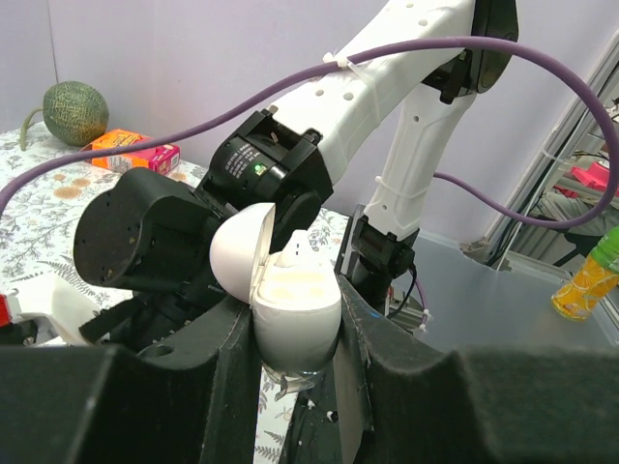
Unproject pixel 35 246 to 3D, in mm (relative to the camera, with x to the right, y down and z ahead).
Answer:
(-371, 15, 521)

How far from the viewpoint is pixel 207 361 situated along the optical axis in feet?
0.21

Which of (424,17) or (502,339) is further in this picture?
(502,339)

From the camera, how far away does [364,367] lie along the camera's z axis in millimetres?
72

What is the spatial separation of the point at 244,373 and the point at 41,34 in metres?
0.99

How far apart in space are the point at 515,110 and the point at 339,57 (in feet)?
1.80

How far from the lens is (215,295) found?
25.6cm

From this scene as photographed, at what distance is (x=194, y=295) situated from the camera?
24.7cm

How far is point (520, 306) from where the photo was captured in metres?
0.70

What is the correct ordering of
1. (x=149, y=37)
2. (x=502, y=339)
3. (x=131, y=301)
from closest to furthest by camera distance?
1. (x=131, y=301)
2. (x=502, y=339)
3. (x=149, y=37)

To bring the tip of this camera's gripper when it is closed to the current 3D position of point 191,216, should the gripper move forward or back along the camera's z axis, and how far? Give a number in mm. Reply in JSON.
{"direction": "forward", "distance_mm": 74}

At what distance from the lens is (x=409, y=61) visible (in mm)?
291

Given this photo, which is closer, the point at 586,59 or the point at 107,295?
the point at 107,295

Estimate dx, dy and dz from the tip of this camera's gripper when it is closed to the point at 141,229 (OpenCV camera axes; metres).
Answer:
(-0.082, -0.021, 0.047)

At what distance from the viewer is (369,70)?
0.908 feet

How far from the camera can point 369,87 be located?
27.4 centimetres

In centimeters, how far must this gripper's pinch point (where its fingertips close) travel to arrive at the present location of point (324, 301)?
5.5

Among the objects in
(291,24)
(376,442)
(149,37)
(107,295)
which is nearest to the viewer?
(376,442)

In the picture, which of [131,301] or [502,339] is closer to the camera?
[131,301]

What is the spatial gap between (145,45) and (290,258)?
83.7cm

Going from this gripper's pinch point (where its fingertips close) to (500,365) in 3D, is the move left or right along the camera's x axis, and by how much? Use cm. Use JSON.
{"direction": "right", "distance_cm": 1.9}

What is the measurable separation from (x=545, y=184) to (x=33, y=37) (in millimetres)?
1061

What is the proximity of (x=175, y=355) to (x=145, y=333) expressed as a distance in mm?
213

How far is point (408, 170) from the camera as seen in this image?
443 millimetres

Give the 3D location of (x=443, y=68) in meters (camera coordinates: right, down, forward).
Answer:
(0.136, -0.161, 0.361)

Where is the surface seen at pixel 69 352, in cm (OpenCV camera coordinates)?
(-2.1, 1.1, 3.4)

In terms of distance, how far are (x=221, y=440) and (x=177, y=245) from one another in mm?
165
